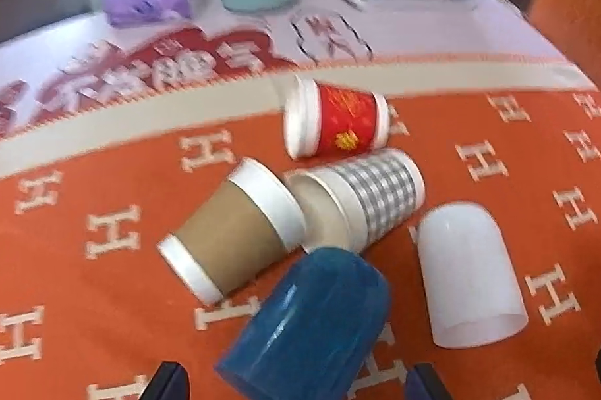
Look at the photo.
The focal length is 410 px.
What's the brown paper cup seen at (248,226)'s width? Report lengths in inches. 2.3 inches
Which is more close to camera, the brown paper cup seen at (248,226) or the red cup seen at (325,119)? the brown paper cup
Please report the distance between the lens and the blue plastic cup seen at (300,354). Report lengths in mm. 217 millimeters
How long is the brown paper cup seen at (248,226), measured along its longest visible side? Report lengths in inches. 3.5 inches
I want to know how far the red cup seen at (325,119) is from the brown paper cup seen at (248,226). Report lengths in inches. 4.9 inches
